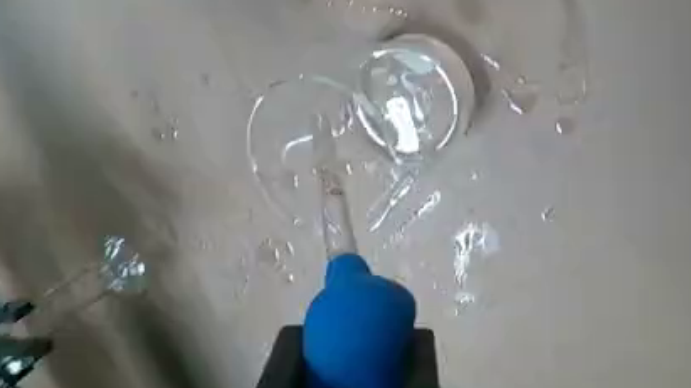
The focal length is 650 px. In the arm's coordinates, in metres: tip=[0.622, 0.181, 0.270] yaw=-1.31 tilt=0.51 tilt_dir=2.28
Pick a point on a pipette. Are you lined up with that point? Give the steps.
Pipette: pixel (360, 348)
Going straight down, the gripper lands at: (587, 88)
Gap right in the picture: about 0.009 m, after correcting for the viewing angle (in raw pixels, the point is left of the landing spot)
Gap up in the picture: about 0.016 m, after correcting for the viewing angle (in raw pixels, the point is below the landing spot)
Picture right, in the arm's axes = (cos(yaw), sin(yaw)) = (cos(-1.31), sin(-1.31)) = (0.258, -0.966)
Picture up, in the arm's axes = (-sin(yaw), cos(yaw)) = (0.966, 0.258)
Move = gap right * picture right + gap up * picture up = 0.009 * (0.258, -0.966) + 0.016 * (0.966, 0.258) = (0.018, -0.005) m
Goal = tip + move = (0.622, 0.181) + (0.018, -0.005) = (0.640, 0.176) m
Length of the move = sqrt(0.018^2 + (-0.005)^2) = 0.019 m
Lined up (within 0.02 m)? 0.019 < 0.02, so yes
